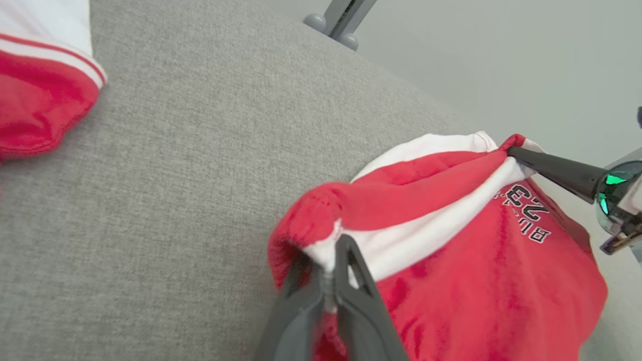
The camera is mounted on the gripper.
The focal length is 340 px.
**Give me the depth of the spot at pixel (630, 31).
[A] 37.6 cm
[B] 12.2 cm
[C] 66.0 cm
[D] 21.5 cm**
C

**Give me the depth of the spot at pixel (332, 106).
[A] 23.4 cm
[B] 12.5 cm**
A

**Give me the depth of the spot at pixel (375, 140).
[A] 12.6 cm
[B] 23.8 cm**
B

